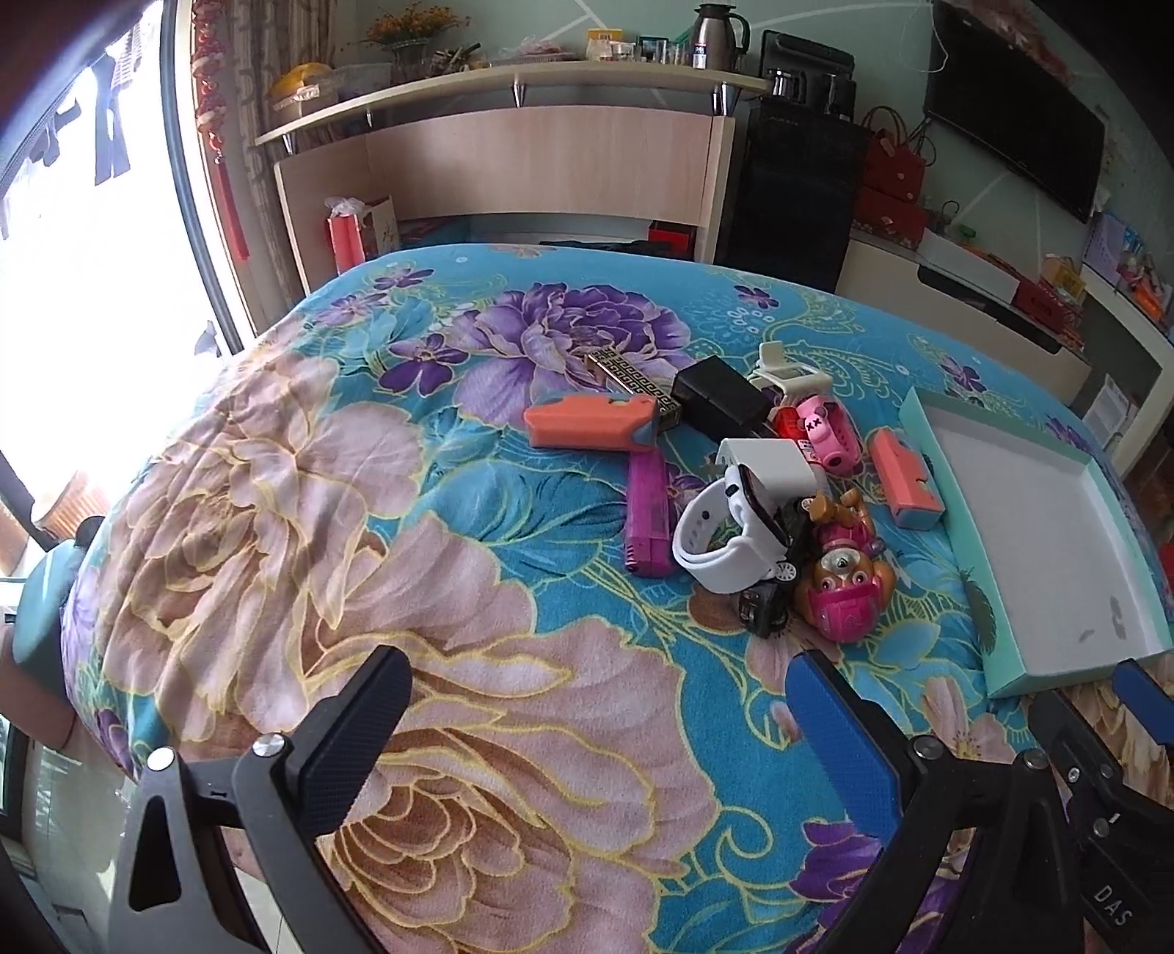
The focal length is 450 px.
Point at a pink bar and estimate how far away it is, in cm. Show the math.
Location: (646, 514)
Endpoints: (626, 513), (674, 512)
Size in pixels = sqrt((674 - 626)^2 + (513 - 512)^2) = 48 px
True size ≈ 2.4 cm
Depth = focal length * true size / size in pixels = 450 * 2.4 / 48 = 22.5 cm
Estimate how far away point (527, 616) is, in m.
0.185
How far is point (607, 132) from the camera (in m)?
1.002
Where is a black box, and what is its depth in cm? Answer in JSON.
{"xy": [715, 400], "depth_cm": 24.6}
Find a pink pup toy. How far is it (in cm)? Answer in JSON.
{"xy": [843, 587], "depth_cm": 15.9}
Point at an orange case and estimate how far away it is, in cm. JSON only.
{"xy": [587, 425], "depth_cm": 22.9}
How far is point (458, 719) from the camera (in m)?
0.156
